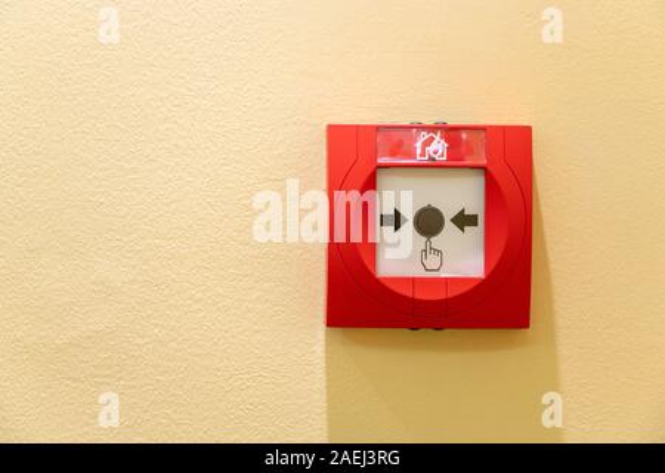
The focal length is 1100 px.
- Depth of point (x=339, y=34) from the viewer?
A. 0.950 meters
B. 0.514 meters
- B.
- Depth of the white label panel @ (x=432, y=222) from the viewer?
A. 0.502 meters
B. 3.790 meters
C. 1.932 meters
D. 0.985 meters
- A.
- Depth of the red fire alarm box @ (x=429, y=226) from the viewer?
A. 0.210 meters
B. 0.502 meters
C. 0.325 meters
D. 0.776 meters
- B.
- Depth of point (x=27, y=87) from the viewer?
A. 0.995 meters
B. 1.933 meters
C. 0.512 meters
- C.
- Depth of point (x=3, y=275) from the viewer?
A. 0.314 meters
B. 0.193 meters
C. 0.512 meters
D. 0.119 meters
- C.
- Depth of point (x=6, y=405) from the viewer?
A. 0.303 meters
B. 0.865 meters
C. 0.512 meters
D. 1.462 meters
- C.
